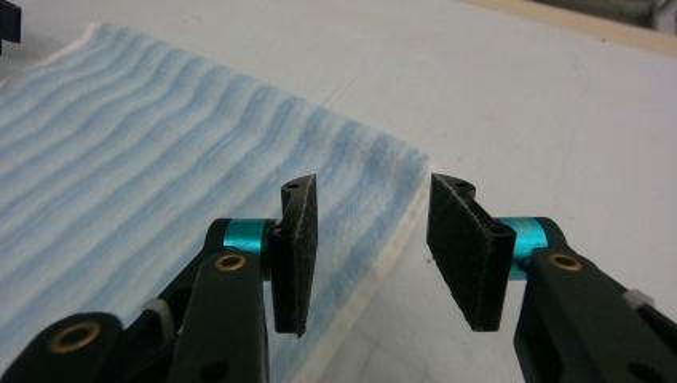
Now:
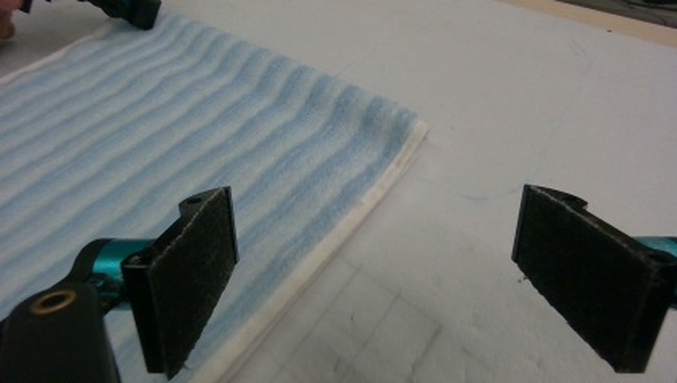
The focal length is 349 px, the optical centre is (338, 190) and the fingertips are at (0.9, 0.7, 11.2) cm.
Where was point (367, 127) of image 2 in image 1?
[372, 171]
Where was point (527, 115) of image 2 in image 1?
[536, 141]
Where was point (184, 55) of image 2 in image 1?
[150, 83]
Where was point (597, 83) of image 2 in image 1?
[602, 101]
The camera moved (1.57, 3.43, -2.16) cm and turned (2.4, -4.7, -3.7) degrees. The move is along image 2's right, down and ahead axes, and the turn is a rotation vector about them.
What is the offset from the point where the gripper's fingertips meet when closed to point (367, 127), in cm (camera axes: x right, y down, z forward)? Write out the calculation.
In image 1: (372, 171)
Lens distortion: small
Without the rotation = (372, 171) rotated by (-2.4, 4.7, 3.7) degrees = (402, 189)
Disparity in y = 189 - 127 = 62 px
Pixels from centre = 189 - 190 = -1 px
Depth = (focal length · move down - pixels from centre · move ahead) / disparity = (349 · 3.43 - (-1) · (-2.16)) / 62 = (1197.07 - 2.16) / 62 = 1194.91 / 62 = 19.3 cm
Right of the camera = (x - centre x) · depth / focal length = (367 - 338) · 19.3 / 349 = 1.6 cm
Down from the camera = (y - centre y) · depth / focal length = (127 - 190) · 19.3 / 349 = -3.5 cm
From the fingertips = (right, down, depth) - fingertips = (1.6, -3.5, 19.3) - (0.9, 0.7, 11.2) = (0.7, -4.2, 8.1) cm
Would the fingertips close on that exact spot? no
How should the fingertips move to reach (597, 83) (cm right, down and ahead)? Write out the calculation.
In image 1: (602, 101)
Lens distortion: small
Without the rotation = (602, 101) rotated by (-2.4, 4.7, 3.7) degrees = (653, 130)
Disparity in x = 653 - 597 = 56 px
Pixels from centre = 653 - 338 = 315 px
Depth = (focal length · move right - pixels from centre · move ahead) / disparity = (349 · 1.57 - 315 · (-2.16)) / 56 = (547.93 - (-680.4)) / 56 = 1228.33 / 56 = 21.9 cm
Right of the camera ≈ 16.5 cm
Down from the camera ≈ -6.9 cm
From the fingertips = (right, down, depth) - fingertips = (16.5, -6.9, 21.9) - (0.9, 0.7, 11.2) = (15.6, -7.6, 10.7) cm
Would the fingertips close on that exact spot? no
